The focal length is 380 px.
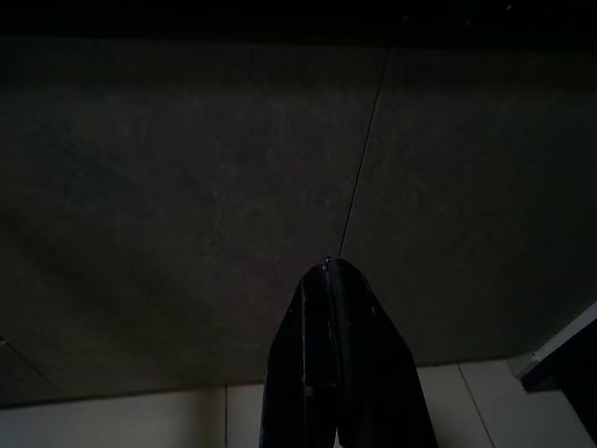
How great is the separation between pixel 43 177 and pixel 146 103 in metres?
0.130

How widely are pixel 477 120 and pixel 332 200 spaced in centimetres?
16.5

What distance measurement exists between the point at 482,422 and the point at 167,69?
2.990 ft

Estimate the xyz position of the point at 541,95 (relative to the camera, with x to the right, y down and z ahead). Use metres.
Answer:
(0.237, -0.119, 0.356)

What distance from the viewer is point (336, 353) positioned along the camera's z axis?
0.070m

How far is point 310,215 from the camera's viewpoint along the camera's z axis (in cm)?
42.9

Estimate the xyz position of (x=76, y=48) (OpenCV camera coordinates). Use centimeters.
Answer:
(-15.6, -12.4, 27.1)

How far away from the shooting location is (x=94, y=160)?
1.115ft

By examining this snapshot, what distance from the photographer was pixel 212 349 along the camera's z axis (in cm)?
62.6

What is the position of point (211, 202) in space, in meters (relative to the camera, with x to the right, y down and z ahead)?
(-0.087, -0.019, 0.395)

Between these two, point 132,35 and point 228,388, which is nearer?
point 132,35

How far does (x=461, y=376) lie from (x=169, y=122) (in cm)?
85.5

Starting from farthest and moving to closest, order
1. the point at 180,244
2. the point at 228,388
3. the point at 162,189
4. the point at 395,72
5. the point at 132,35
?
the point at 228,388, the point at 180,244, the point at 162,189, the point at 395,72, the point at 132,35

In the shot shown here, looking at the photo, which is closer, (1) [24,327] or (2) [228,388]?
(1) [24,327]

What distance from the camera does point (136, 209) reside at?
0.389 metres

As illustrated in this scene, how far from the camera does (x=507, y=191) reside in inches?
17.61

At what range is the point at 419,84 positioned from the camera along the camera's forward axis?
0.331 metres

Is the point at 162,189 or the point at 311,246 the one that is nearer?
the point at 162,189

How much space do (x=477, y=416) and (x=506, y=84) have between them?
2.474 feet

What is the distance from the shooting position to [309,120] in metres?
0.342

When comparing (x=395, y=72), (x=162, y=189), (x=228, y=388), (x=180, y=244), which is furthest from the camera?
(x=228, y=388)

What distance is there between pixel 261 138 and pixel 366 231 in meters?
0.187

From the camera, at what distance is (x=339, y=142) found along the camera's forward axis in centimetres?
36.4
